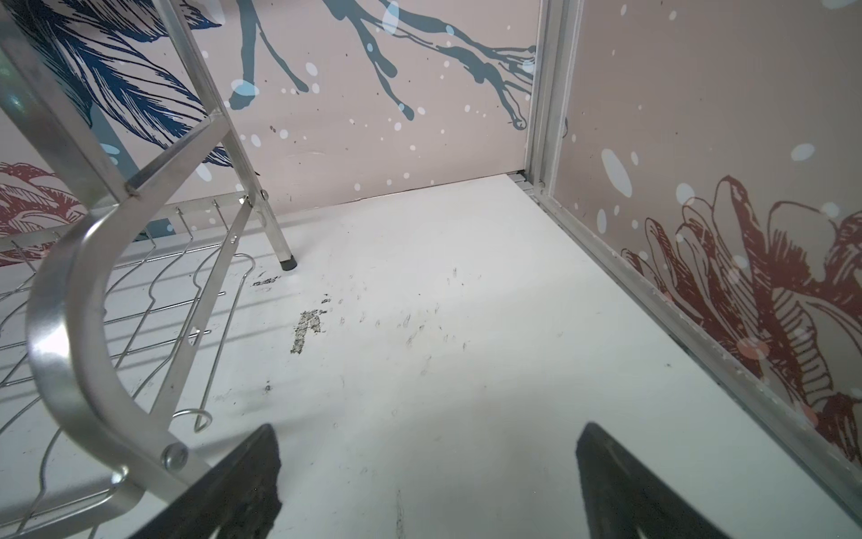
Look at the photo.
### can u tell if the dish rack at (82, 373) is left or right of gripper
Left for the dish rack at (82, 373).

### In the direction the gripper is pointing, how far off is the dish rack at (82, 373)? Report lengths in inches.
The dish rack at (82, 373): 0.3 in.

